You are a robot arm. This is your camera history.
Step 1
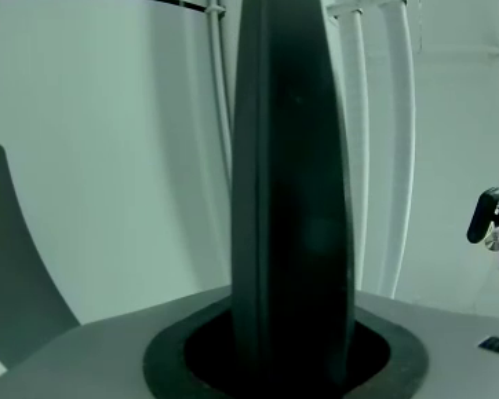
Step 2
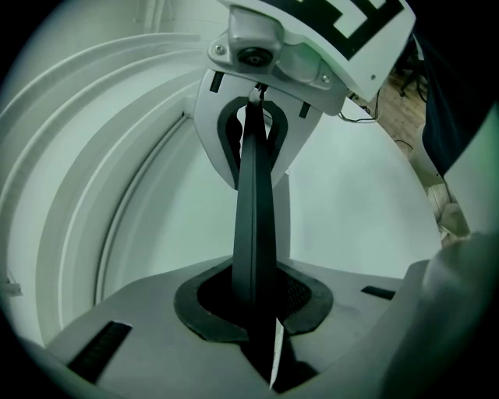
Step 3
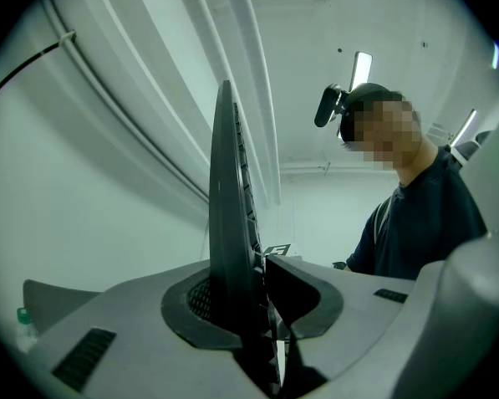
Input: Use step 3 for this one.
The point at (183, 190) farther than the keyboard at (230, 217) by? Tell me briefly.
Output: 0.892 meters farther.
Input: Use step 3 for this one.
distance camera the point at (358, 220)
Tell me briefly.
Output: Estimated at 1.629 meters.
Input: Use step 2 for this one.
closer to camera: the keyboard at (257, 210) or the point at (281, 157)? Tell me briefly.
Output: Looks like the keyboard at (257, 210).
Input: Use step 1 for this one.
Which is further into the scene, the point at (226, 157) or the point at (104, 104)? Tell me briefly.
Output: The point at (226, 157), I'd say.
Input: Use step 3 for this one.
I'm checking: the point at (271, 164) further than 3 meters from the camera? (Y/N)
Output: N
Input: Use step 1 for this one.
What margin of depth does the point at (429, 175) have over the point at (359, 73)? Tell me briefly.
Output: That's about 0.715 meters.
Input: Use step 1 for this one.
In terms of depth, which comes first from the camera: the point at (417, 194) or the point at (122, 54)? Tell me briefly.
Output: Closer: the point at (122, 54)
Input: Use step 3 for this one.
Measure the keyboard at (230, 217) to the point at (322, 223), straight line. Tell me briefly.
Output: Around 2.037 meters.
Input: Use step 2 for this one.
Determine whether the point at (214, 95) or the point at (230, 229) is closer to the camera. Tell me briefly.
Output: The point at (214, 95), I think.
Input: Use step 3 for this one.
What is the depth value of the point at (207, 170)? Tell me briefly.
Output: Maybe 0.985 meters.
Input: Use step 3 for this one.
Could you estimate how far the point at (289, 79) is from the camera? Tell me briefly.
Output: Roughly 1.179 meters.
